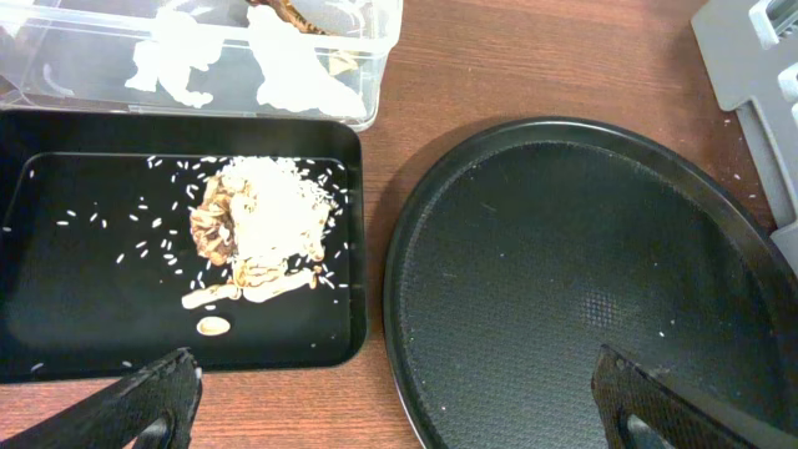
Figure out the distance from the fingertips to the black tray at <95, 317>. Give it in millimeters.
274 mm

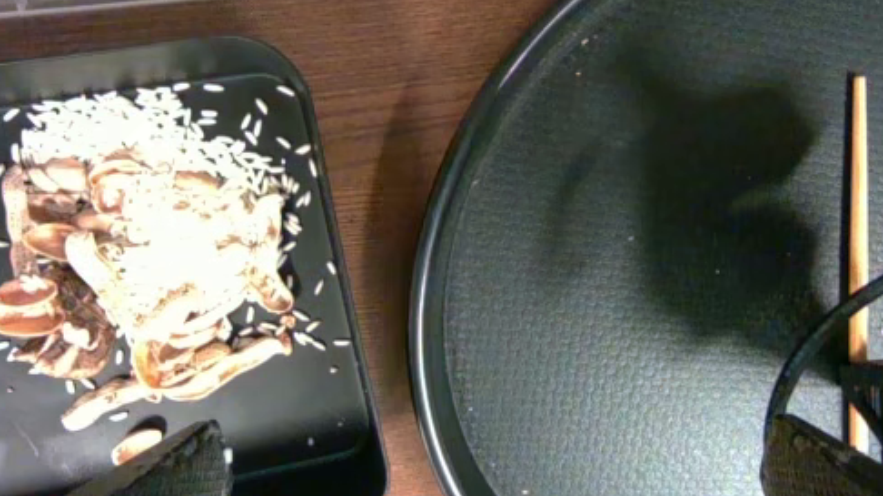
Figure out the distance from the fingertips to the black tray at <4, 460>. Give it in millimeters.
254 mm

